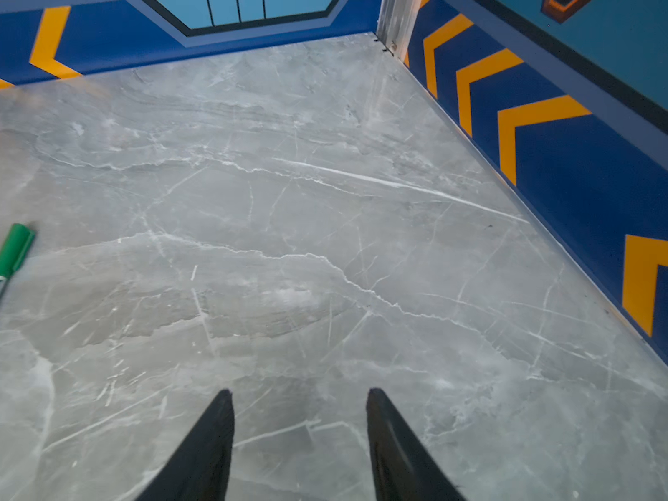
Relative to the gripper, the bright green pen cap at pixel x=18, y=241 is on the left.
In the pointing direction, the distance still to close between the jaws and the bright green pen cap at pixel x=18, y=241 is 0.132 m.
